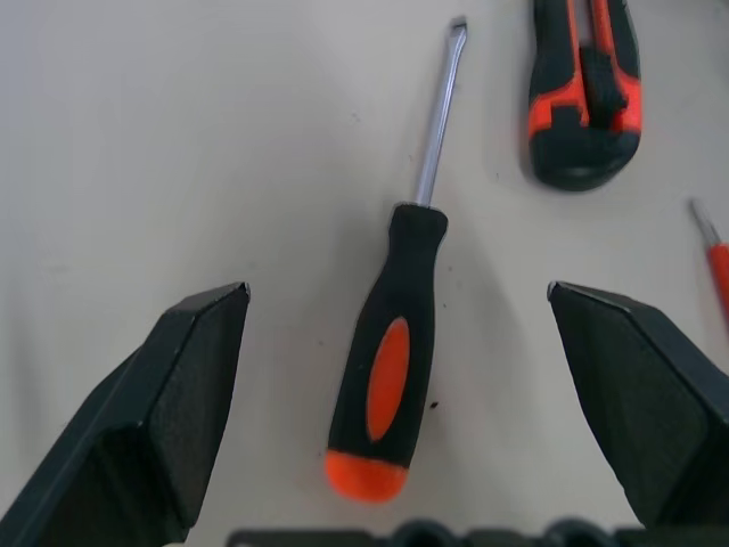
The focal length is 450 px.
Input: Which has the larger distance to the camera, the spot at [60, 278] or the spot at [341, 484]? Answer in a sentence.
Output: The spot at [60, 278] is the more distant one.
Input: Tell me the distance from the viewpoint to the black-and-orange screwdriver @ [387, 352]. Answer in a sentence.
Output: I'd estimate 12.9 cm.
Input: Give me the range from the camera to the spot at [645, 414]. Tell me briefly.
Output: About 6.8 cm.
